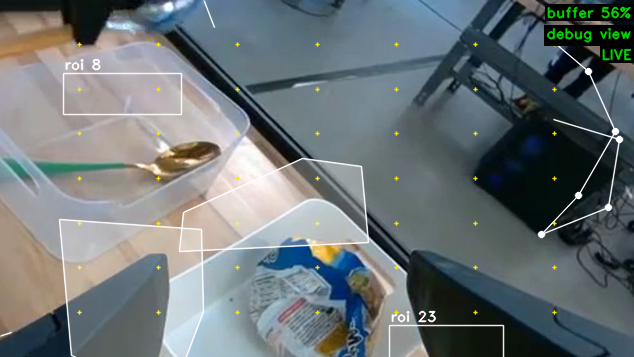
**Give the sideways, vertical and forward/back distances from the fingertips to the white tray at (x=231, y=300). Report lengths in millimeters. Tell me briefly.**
The fingertips need to go 32 millimeters left, 152 millimeters down and 226 millimeters forward.

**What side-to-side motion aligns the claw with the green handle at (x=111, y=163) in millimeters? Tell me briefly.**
Around 147 millimeters left.

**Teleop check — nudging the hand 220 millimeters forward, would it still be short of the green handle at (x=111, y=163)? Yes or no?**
yes

